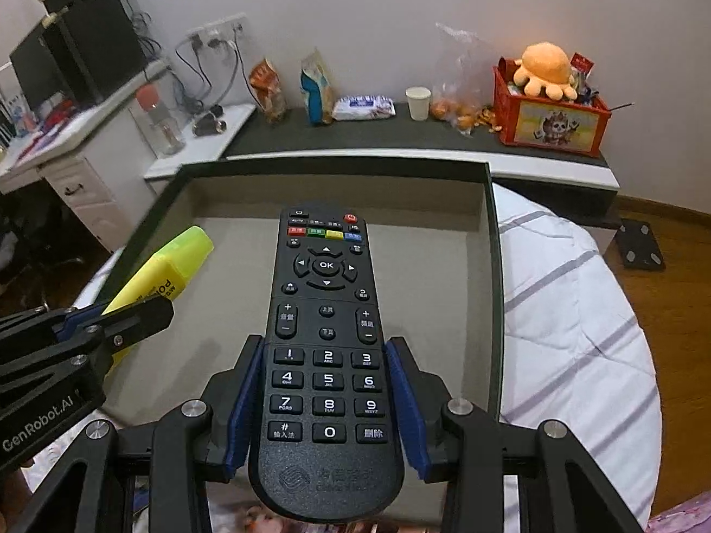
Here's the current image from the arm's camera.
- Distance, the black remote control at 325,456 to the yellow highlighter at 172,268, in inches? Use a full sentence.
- The black remote control at 325,456 and the yellow highlighter at 172,268 sit about 4.9 in from each other.
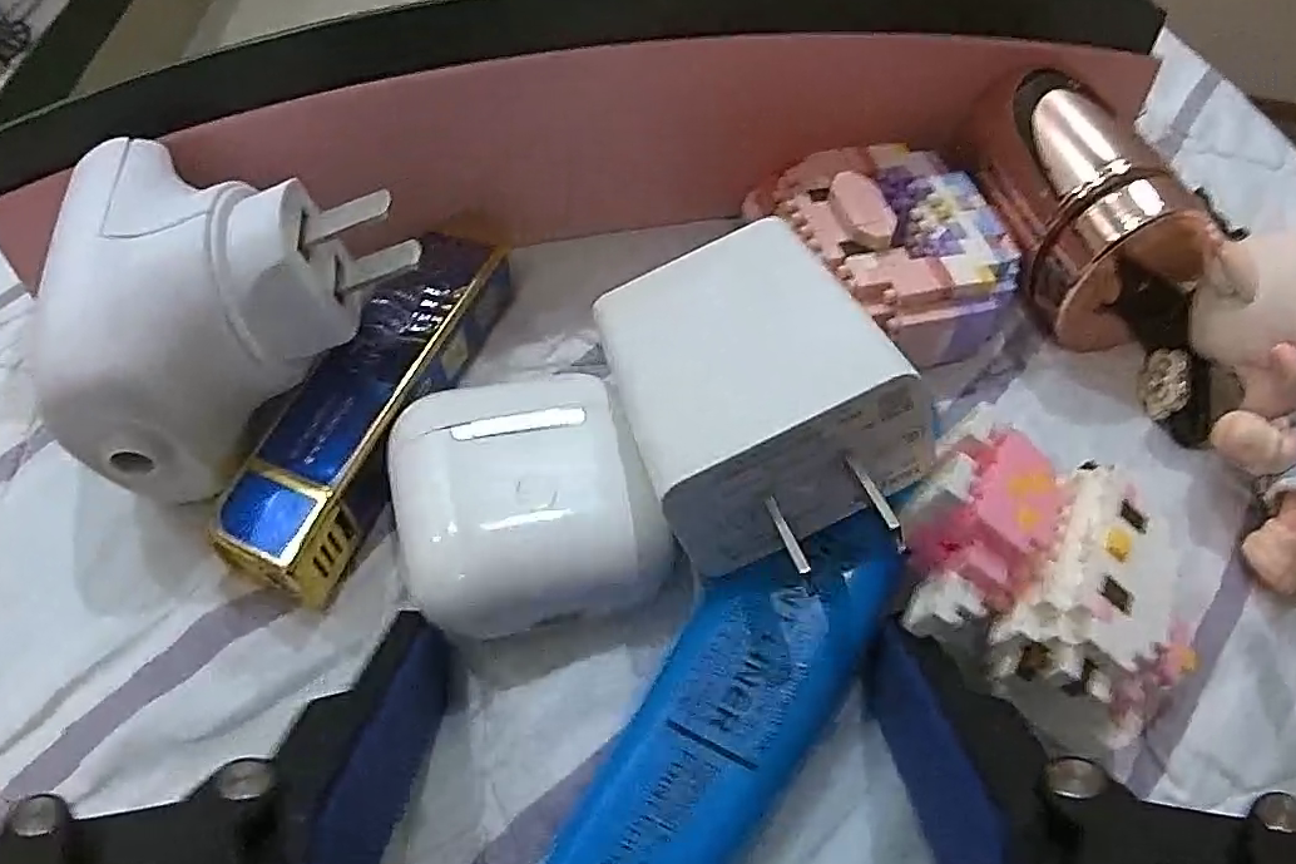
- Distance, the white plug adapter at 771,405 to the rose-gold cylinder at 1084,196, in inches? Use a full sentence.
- The white plug adapter at 771,405 and the rose-gold cylinder at 1084,196 sit about 3.5 in from each other.
